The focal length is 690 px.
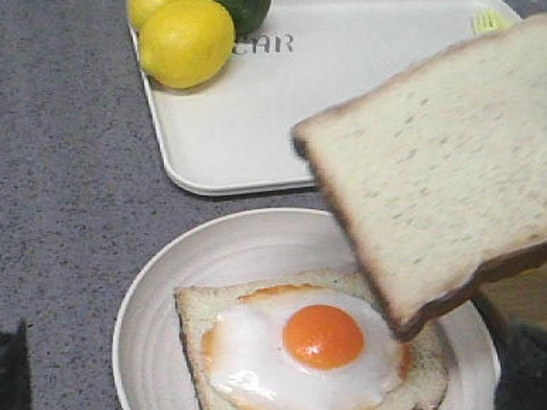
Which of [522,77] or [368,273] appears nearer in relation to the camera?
[368,273]

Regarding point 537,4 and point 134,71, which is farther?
point 537,4

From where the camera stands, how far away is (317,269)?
419 millimetres

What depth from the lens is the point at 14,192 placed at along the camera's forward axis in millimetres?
446

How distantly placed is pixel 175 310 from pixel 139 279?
0.094 feet

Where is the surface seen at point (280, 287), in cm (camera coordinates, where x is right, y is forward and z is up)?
(0.4, 38.5, -4.6)

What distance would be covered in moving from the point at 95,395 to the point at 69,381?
16 millimetres

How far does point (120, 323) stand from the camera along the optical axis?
350mm

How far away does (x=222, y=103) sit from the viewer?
0.54m

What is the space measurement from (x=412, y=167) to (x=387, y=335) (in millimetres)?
120

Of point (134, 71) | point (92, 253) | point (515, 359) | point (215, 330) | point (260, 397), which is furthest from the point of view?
point (134, 71)

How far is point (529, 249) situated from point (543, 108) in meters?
0.06

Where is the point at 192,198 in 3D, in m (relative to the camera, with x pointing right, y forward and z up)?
(-0.054, 0.462, 0.004)

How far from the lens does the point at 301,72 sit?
0.59 m

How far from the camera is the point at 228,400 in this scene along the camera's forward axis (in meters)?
0.33

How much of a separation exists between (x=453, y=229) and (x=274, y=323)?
12.7cm

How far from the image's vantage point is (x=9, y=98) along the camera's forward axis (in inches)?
20.41

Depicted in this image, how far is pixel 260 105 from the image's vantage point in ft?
1.79

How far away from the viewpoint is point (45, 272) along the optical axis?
402mm

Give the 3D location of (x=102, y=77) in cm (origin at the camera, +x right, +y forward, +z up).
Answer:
(-13.6, 55.1, 10.2)

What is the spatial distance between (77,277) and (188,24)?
21.6 centimetres

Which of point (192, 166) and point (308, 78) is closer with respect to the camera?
point (192, 166)

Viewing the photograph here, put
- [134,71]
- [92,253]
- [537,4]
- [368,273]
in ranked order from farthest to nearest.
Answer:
[537,4]
[134,71]
[92,253]
[368,273]
